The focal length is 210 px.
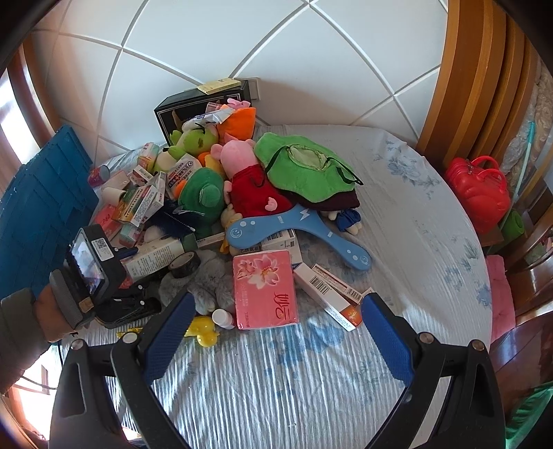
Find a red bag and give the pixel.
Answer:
(480, 190)

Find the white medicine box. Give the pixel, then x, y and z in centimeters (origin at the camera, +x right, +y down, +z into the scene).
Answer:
(155, 257), at (-20.3, 4.0, 31.7)

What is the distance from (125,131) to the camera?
634mm

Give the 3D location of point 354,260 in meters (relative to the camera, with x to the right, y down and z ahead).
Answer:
(0.140, 0.047, 0.360)

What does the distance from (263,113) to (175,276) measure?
0.60 meters

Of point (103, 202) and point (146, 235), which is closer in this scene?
point (146, 235)

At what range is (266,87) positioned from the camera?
56.1 centimetres

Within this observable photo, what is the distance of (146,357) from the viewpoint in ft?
0.20

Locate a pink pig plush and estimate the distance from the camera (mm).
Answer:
(249,180), 380 mm

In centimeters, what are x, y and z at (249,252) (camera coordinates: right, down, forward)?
(-4.4, 3.1, 35.3)

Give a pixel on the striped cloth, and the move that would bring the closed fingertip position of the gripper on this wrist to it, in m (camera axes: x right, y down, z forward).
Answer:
(276,386), offset (0.000, 0.202, 0.142)

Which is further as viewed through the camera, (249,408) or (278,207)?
(278,207)

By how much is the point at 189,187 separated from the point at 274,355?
32.3cm

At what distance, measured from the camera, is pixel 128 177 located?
1.610ft

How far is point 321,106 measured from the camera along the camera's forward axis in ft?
2.03

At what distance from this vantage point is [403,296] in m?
0.33

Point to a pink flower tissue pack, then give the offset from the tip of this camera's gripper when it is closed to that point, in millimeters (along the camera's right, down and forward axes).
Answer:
(264,288), offset (-19, 43, 175)

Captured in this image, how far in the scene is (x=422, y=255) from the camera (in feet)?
1.22

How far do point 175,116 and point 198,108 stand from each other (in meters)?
0.07

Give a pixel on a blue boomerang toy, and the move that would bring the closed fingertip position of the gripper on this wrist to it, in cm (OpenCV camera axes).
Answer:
[297, 219], offset (3.7, -6.3, 25.0)

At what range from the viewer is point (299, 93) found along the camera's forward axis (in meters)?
0.58

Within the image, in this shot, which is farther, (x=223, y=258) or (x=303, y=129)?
(x=303, y=129)
